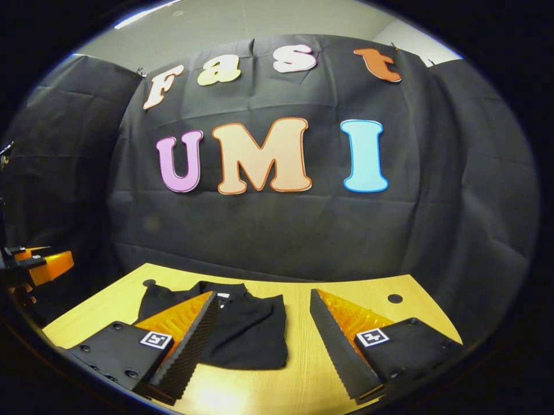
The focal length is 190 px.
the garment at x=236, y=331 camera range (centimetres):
32
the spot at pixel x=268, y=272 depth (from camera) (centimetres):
72
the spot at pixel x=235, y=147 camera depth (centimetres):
69
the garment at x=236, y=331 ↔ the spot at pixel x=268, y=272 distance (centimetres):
41
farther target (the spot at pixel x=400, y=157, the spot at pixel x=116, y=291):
spot at pixel x=400, y=157
